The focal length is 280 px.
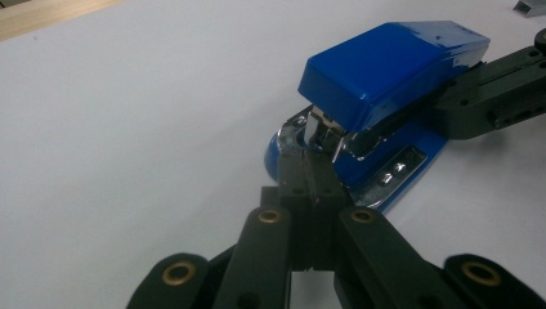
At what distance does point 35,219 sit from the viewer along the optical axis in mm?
113

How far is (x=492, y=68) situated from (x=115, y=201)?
168 millimetres

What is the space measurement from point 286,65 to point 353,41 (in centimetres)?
8.9

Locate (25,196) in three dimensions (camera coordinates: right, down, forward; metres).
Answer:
(-0.106, 0.018, 0.119)

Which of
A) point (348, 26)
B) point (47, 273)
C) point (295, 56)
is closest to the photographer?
point (47, 273)

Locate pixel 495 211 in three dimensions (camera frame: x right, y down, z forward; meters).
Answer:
(0.095, 0.025, 0.119)

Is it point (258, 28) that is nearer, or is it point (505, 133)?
point (505, 133)

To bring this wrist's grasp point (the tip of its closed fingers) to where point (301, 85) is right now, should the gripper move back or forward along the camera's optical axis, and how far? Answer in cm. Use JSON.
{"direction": "back", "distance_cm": 2.9}

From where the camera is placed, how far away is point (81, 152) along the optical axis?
133 millimetres

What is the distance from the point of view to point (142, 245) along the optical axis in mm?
108

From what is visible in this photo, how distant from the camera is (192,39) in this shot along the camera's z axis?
0.614 feet

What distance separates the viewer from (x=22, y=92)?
0.507 ft

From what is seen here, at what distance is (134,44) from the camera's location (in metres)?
0.182

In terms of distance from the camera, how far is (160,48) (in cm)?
18.1

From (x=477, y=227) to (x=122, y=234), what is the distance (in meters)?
0.144

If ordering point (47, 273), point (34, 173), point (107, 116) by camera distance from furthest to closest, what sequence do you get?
point (107, 116)
point (34, 173)
point (47, 273)

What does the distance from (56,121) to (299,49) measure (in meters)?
0.145

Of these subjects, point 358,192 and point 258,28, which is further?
point 258,28

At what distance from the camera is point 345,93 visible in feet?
0.249

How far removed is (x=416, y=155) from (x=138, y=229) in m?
0.118

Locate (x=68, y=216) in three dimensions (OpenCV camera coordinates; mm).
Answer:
(-84, 26, 114)

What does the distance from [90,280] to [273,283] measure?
8.8 centimetres

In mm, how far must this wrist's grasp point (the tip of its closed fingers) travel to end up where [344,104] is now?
43

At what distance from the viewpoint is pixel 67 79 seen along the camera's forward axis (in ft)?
0.530

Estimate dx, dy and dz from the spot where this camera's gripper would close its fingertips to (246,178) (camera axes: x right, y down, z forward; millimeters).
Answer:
(-22, 3, 13)

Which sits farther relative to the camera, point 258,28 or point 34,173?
point 258,28

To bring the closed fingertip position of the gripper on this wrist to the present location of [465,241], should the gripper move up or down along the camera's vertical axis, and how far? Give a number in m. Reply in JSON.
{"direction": "down", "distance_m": 0.027}
